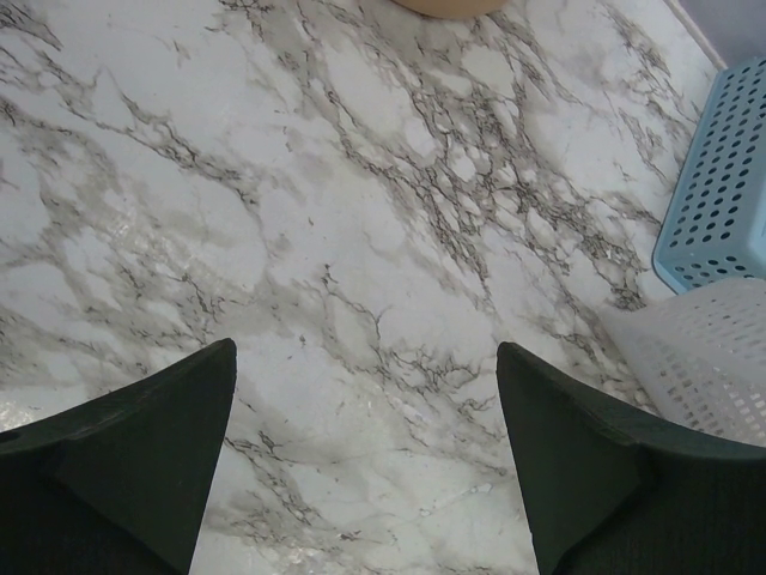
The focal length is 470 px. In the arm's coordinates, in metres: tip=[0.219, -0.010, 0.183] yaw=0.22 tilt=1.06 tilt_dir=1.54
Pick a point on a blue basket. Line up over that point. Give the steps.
Blue basket: pixel (711, 240)
Spot straight below the gripper: (269, 353)
Error right in the image ≈ 0.388 m
Error up in the image ≈ 0.102 m
Image right, in the arm's axes = (cos(yaw), sin(yaw)) = (cos(0.22), sin(0.22)) = (0.976, 0.218)
Image up, in the arm's axes = (-sin(yaw), cos(yaw)) = (-0.218, 0.976)
Move = error right · image right + error up · image up = 0.388 · (0.976, 0.218) + 0.102 · (-0.218, 0.976) = (0.356, 0.184) m
Goal = tip + move = (0.219, -0.010) + (0.356, 0.184) = (0.575, 0.174) m
Distance to move = √(0.356² + 0.184²) = 0.401 m
Lined up before moving (within 0.02 m)? 0.401 ≥ 0.02, so no
